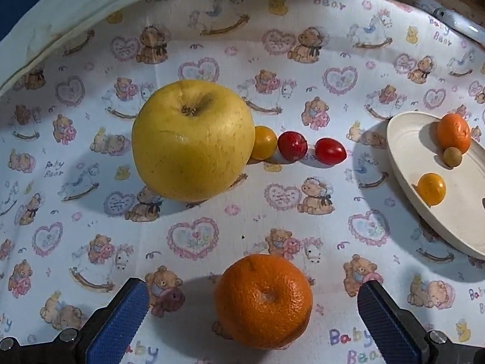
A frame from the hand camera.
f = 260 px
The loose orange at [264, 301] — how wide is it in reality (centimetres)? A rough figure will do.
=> about 5 cm
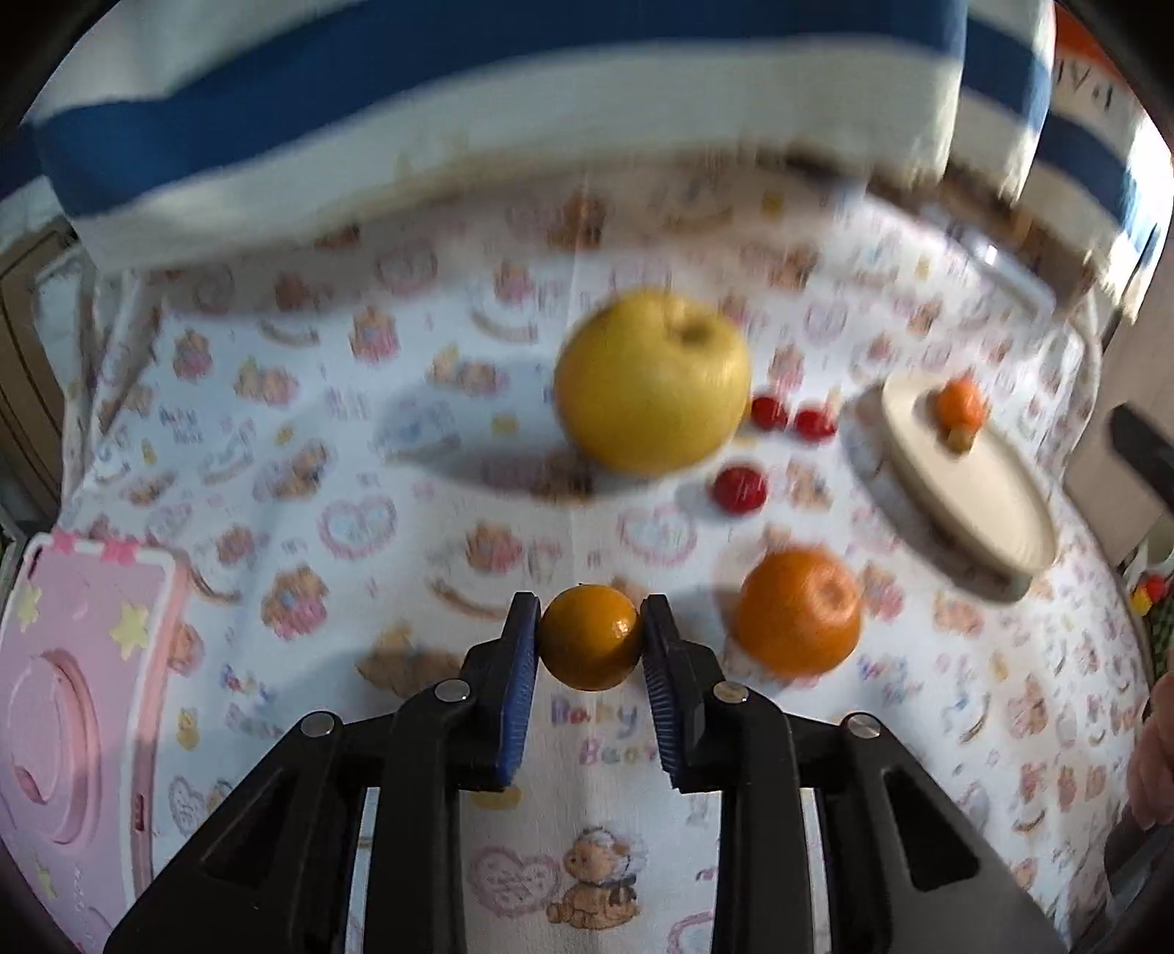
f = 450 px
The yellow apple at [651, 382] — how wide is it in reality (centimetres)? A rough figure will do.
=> about 8 cm
